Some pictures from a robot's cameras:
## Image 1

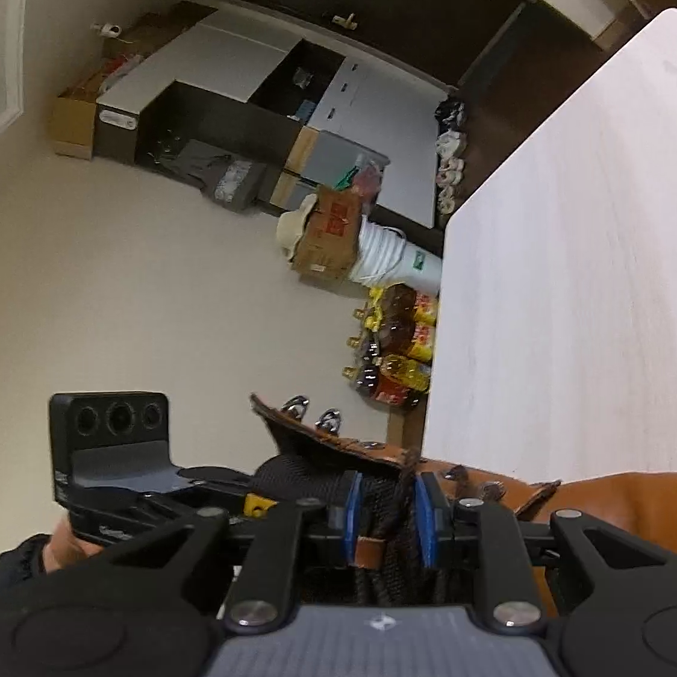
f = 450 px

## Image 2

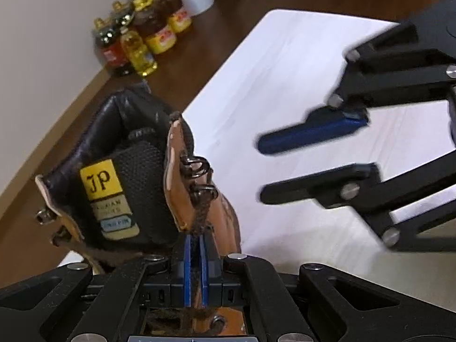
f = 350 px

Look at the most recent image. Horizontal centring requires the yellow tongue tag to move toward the right.
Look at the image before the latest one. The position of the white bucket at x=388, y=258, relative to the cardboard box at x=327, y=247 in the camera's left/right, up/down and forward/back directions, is 28 centimetres to the right, 3 centimetres down and 10 centimetres forward.
